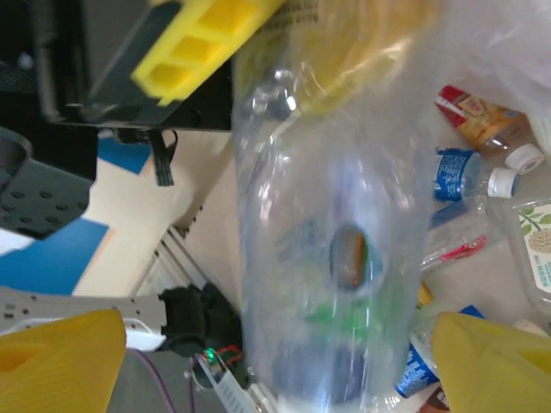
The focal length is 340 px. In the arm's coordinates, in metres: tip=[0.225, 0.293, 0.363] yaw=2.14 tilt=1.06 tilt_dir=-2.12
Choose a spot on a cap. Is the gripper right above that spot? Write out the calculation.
Cap: at (504, 180)
Spot straight below the gripper: (484, 355)
Error right in the picture ≈ 0.061 m
Error up in the picture ≈ 0.163 m
Picture right, in the arm's axes = (cos(yaw), sin(yaw)) = (cos(2.14), sin(2.14)) = (-0.539, 0.842)
Picture up, in the arm's axes = (-sin(yaw), cos(yaw)) = (-0.842, -0.539)
Move = error right * picture right + error up * picture up = 0.061 * (-0.539, 0.842) + 0.163 * (-0.842, -0.539) = (-0.170, -0.036) m
Target = tip + move = (0.225, 0.293) + (-0.170, -0.036) = (0.055, 0.257) m
Length of the move = sqrt((-0.170)^2 + (-0.036)^2) = 0.174 m
Lined up (within 0.02 m)? 0.174 >= 0.02, so no
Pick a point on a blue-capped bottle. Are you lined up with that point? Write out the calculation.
Blue-capped bottle: at (463, 176)
Spot straight below the gripper: (484, 355)
Error right in the picture ≈ 0.028 m, after correcting for the viewing angle (in raw pixels, the point is left of the landing spot)
Error up in the picture ≈ 0.172 m
Picture right, in the arm's axes = (cos(yaw), sin(yaw)) = (cos(2.14), sin(2.14)) = (-0.539, 0.842)
Picture up, in the arm's axes = (-sin(yaw), cos(yaw)) = (-0.842, -0.539)
Move = error right * picture right + error up * picture up = 0.028 * (-0.539, 0.842) + 0.172 * (-0.842, -0.539) = (-0.160, -0.069) m
Target = tip + move = (0.225, 0.293) + (-0.160, -0.069) = (0.065, 0.224) m
Length of the move = sqrt((-0.160)^2 + (-0.069)^2) = 0.174 m
Lined up (within 0.02 m)? 0.174 >= 0.02, so no
